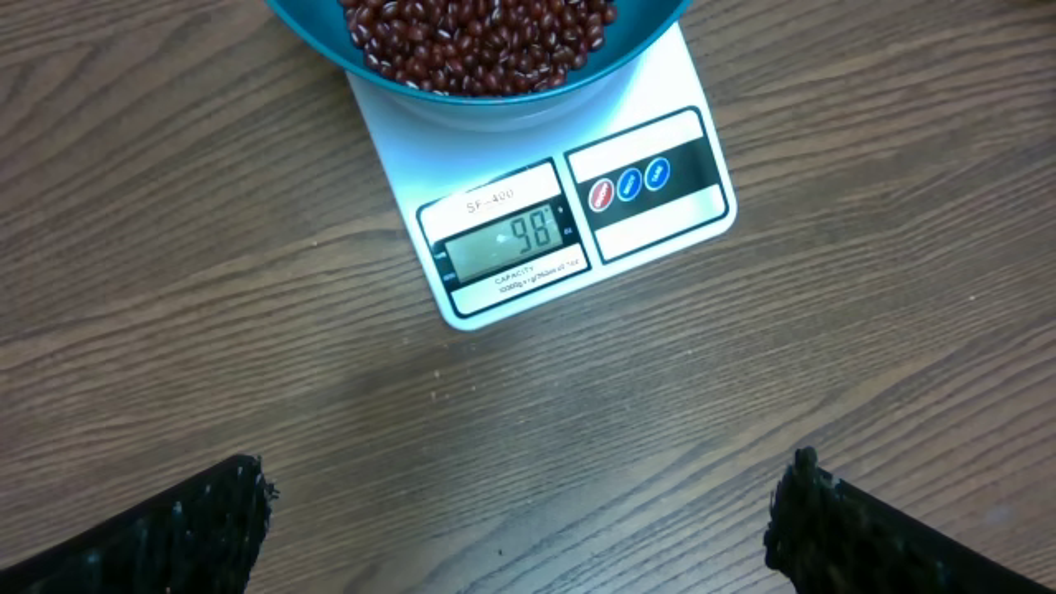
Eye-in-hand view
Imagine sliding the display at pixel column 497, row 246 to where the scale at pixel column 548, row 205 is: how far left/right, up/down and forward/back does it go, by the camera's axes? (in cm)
right 2.4 cm, up 1.9 cm and back 0.1 cm
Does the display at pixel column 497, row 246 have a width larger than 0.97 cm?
yep
